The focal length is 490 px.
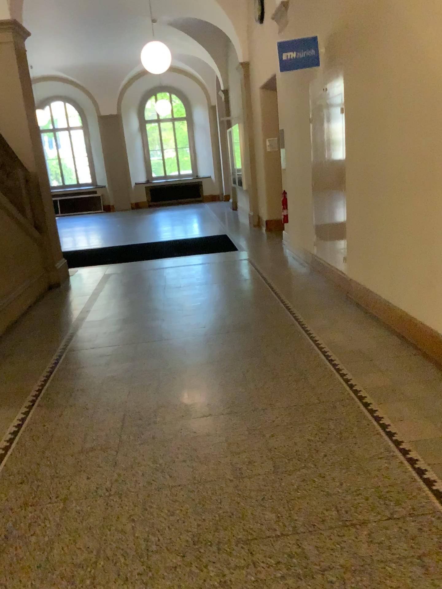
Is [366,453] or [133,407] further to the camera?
[133,407]

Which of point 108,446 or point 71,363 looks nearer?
point 108,446

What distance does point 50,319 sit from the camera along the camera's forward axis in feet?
16.4

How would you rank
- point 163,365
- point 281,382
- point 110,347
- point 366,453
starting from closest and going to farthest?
point 366,453 → point 281,382 → point 163,365 → point 110,347

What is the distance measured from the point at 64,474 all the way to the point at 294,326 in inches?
92.0

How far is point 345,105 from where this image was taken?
4.57 meters

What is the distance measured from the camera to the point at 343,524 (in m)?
1.98

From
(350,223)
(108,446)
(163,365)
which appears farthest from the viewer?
(350,223)

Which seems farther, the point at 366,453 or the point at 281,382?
the point at 281,382

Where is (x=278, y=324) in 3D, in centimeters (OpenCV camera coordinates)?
(51, 32, 432)

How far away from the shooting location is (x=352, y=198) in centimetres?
461

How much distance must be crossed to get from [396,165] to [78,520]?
121 inches

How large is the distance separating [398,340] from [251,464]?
1.87 meters

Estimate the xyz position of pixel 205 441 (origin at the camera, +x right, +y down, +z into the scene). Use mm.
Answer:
(-82, 832, 2654)

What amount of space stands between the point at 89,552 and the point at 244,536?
0.62 m

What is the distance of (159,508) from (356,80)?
370 centimetres

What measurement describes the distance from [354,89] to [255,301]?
7.06 feet

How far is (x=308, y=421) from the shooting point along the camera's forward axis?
2.76 m

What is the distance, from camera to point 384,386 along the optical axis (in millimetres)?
3053

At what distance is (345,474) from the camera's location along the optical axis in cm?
228

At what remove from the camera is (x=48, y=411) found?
312 centimetres

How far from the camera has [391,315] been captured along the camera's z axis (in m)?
3.90

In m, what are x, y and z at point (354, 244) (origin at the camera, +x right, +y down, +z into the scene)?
(1.28, -0.42, 4.67)
